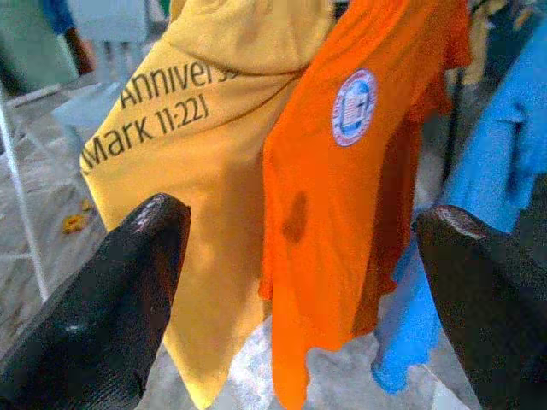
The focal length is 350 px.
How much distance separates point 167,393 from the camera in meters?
0.796

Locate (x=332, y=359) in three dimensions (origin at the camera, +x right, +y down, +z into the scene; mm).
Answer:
(144, 377, 822)

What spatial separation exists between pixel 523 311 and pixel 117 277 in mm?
74

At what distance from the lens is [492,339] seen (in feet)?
0.230

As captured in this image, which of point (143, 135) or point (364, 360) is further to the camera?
point (364, 360)

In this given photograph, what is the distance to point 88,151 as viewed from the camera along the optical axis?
254 millimetres

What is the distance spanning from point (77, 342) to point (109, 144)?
0.766ft

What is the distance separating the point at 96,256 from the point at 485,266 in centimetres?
7.8

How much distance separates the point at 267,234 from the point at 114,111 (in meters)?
0.152

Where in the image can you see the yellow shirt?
(205,127)

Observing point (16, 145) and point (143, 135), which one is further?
point (16, 145)

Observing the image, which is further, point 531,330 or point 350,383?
point 350,383

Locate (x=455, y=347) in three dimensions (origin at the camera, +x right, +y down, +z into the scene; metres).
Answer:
(0.044, 0.035, 0.083)

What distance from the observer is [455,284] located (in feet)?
0.270

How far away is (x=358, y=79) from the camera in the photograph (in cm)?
31.5

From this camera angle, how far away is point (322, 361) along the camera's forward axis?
2.698ft

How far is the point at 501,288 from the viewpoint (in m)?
0.067

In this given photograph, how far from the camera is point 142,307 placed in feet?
0.230
